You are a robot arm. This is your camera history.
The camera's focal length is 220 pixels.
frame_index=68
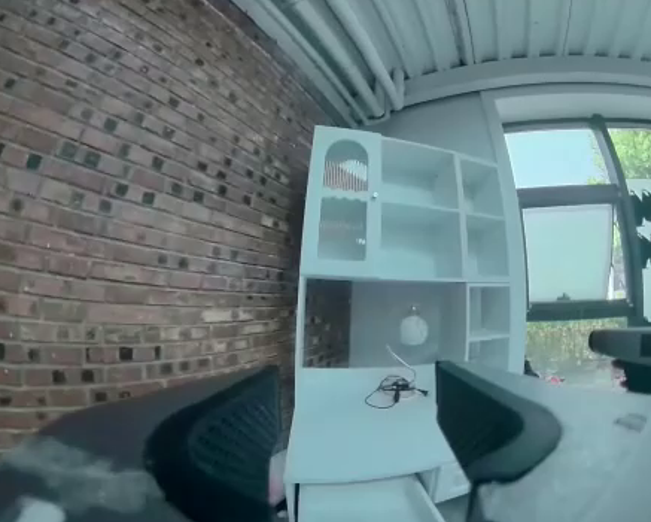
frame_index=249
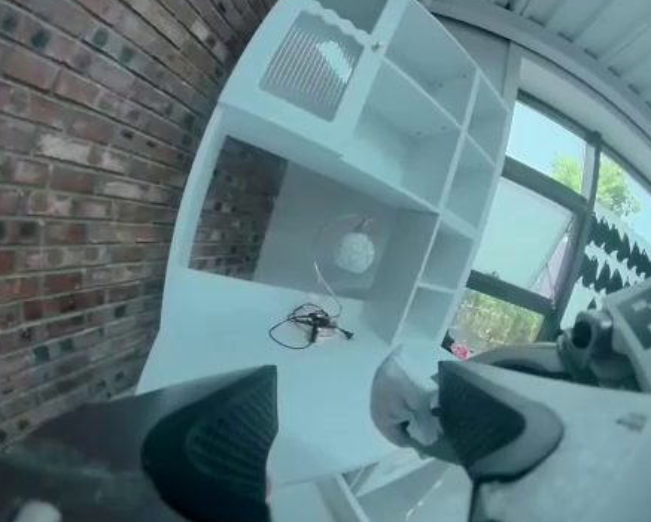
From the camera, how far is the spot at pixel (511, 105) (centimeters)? The depth is 84.9 centimeters.
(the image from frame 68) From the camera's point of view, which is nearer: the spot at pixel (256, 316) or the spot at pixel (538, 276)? The spot at pixel (256, 316) is nearer the lens.
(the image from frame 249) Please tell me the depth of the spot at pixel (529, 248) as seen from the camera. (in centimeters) Roughly 122.3 centimeters from the viewpoint.
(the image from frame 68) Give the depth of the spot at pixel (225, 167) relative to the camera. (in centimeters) Approximately 81.0 centimeters.
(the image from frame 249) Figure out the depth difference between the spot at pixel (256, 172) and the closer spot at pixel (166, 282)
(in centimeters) My estimate is 52.7 centimeters.
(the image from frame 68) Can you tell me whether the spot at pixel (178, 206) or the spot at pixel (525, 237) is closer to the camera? The spot at pixel (178, 206), by the look of it.
